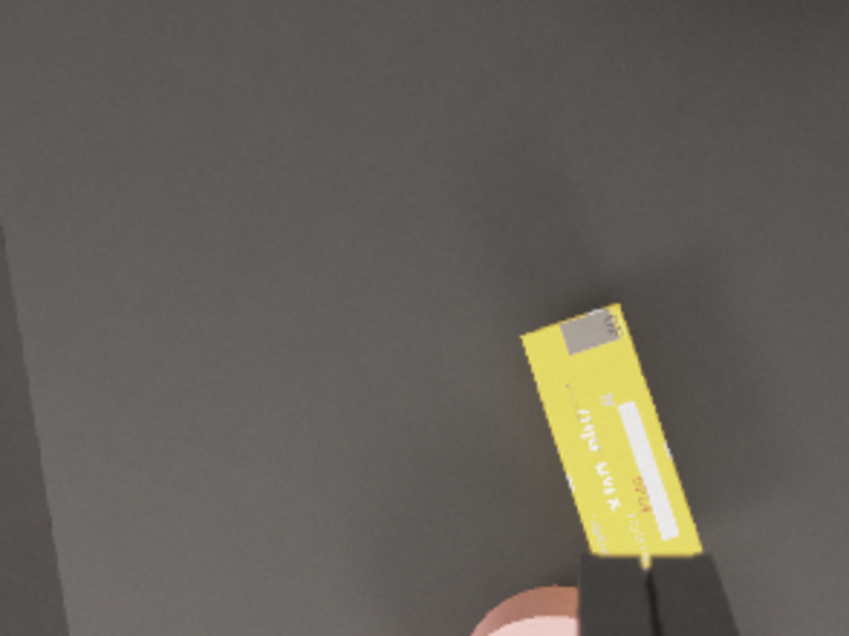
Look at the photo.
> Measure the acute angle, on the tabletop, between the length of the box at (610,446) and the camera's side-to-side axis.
72°
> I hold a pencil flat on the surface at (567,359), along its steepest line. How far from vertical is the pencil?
90°
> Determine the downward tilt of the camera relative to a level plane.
78°
